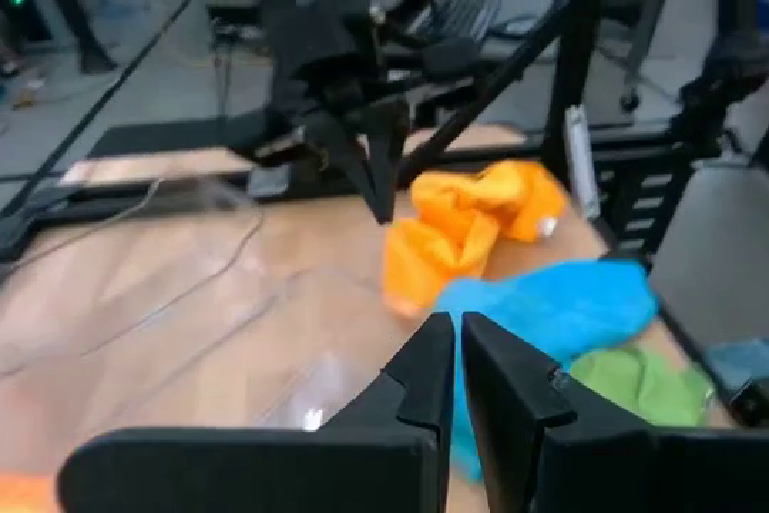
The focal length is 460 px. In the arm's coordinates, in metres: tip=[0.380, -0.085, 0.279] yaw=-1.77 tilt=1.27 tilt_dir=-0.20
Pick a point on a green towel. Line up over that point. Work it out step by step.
Green towel: pixel (664, 394)
Going straight down, the gripper lands: below the picture
Error right in the picture ~ 0.179 m
Error up in the picture ~ 0.140 m
Picture right, in the arm's axes = (cos(yaw), sin(yaw)) = (cos(-1.77), sin(-1.77)) = (-0.198, -0.980)
Picture up, in the arm's axes = (-sin(yaw), cos(yaw)) = (0.980, -0.198)
Move = error right * picture right + error up * picture up = 0.179 * (-0.198, -0.980) + 0.140 * (0.980, -0.198) = (0.102, -0.203) m
New position = tip + move = (0.380, -0.085) + (0.102, -0.203) = (0.482, -0.288) m
Distance to move = sqrt(0.102**2 + (-0.203)**2) = 0.227 m
Already lined up (within 0.02 m)? 0.227 >= 0.02, so no
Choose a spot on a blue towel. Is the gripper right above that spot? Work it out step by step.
Blue towel: pixel (576, 307)
Going straight down, the gripper lands: below the picture
Error right in the picture ~ 0.157 m
Error up in the picture ~ 0.279 m
Picture right, in the arm's axes = (cos(yaw), sin(yaw)) = (cos(-1.77), sin(-1.77)) = (-0.198, -0.980)
Picture up, in the arm's axes = (-sin(yaw), cos(yaw)) = (0.980, -0.198)
Move = error right * picture right + error up * picture up = 0.157 * (-0.198, -0.980) + 0.279 * (0.980, -0.198) = (0.242, -0.209) m
New position = tip + move = (0.380, -0.085) + (0.242, -0.209) = (0.622, -0.294) m
Distance to move = sqrt(0.242**2 + (-0.209)**2) = 0.320 m
Lined up (within 0.02 m)? 0.320 >= 0.02, so no
